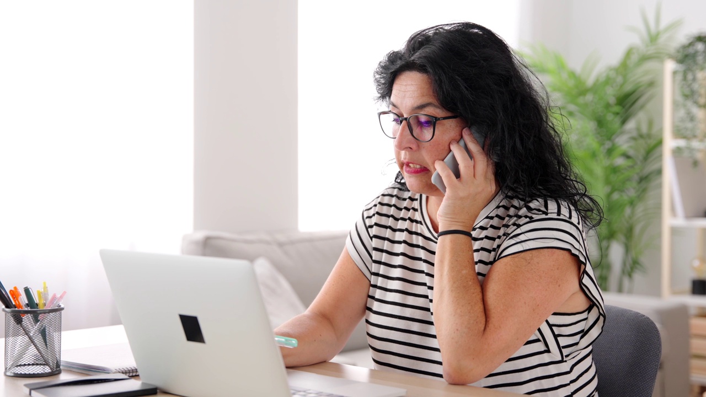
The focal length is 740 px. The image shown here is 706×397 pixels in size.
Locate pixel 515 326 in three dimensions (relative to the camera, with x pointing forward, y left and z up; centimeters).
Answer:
(120, -26, -21)

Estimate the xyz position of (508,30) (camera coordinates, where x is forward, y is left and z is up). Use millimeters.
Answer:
(4270, -903, 974)

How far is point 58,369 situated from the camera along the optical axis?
46.9 inches

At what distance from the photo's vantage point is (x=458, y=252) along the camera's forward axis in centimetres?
128

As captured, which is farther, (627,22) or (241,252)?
(627,22)

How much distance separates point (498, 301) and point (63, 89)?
5.99 feet

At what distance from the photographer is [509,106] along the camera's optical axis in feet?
4.63

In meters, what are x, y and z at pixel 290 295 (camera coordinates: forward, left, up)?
(2.60, 0.22, -0.34)

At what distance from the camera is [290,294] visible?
2.60m

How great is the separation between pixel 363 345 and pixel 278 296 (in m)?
0.57

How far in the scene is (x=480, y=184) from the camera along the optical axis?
4.47 ft

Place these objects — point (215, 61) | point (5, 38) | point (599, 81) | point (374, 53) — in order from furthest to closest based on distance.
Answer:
point (599, 81) → point (374, 53) → point (215, 61) → point (5, 38)

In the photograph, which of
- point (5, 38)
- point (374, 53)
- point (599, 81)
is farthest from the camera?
point (599, 81)

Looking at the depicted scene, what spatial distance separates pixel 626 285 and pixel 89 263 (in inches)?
127

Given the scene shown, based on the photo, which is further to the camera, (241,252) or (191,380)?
(241,252)

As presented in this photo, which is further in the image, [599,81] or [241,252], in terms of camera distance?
[599,81]

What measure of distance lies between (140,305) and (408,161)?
624mm

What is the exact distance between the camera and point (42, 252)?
2.46m

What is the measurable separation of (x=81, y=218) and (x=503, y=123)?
170 cm

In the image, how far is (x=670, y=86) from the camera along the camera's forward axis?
3.87 m

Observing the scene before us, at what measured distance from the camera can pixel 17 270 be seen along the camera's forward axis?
2400mm

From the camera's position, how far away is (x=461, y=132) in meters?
1.42

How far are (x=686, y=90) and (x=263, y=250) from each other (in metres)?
2.44
